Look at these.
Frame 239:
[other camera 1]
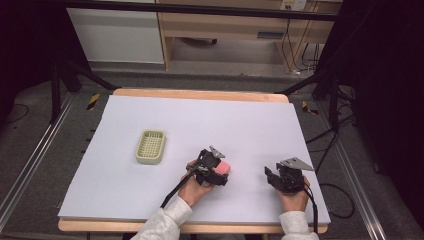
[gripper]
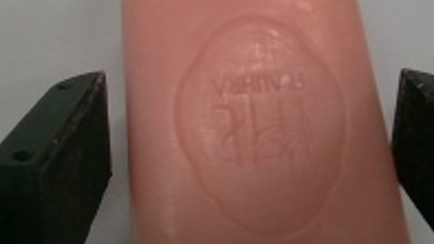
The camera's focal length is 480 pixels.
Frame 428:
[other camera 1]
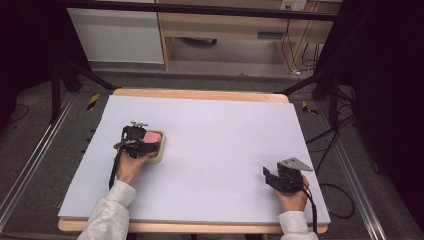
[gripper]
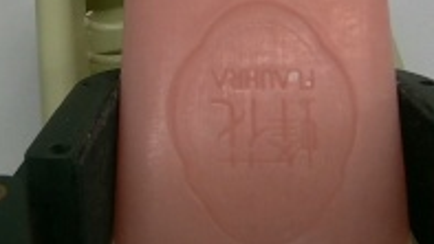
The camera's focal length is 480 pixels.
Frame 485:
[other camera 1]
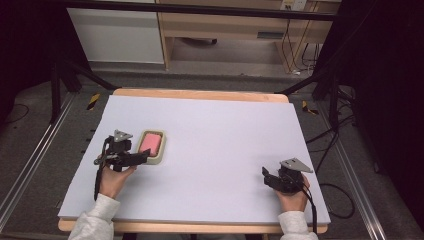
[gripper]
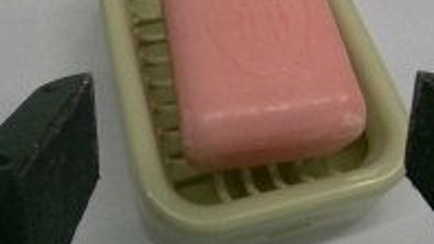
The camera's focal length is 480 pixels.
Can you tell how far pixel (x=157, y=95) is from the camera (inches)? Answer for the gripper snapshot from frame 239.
3.7

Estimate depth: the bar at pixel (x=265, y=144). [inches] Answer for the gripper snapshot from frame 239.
3.6

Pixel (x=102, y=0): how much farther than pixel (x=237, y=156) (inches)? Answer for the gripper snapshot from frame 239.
1.3

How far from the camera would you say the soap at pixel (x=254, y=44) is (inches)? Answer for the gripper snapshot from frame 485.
5.4

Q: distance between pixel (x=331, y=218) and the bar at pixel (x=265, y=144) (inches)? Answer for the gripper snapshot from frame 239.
0.7

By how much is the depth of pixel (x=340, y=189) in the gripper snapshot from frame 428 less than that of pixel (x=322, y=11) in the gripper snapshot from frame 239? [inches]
0.8

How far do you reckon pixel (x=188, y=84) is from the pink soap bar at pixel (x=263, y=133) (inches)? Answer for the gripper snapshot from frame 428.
0.6

